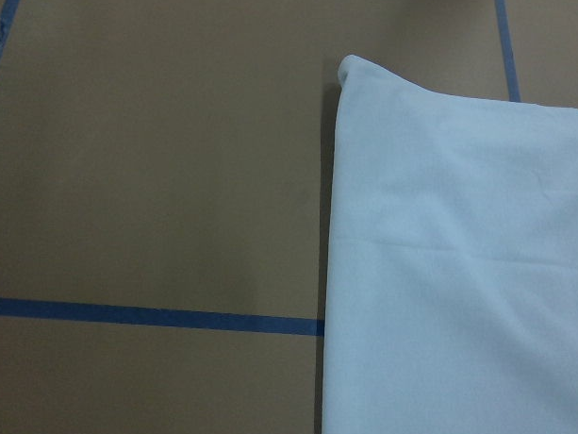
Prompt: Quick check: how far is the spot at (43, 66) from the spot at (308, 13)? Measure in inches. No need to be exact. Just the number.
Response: 8

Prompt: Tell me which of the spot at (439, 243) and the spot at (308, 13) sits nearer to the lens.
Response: spot at (439, 243)

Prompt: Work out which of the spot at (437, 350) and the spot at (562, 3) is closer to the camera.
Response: spot at (437, 350)

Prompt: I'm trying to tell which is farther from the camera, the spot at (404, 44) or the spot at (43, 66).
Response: spot at (404, 44)

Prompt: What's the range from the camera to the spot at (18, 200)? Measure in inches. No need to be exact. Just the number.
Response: 11

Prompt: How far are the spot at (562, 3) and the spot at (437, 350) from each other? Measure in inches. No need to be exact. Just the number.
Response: 14

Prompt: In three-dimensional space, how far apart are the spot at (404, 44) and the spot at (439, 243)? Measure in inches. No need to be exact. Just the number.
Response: 7

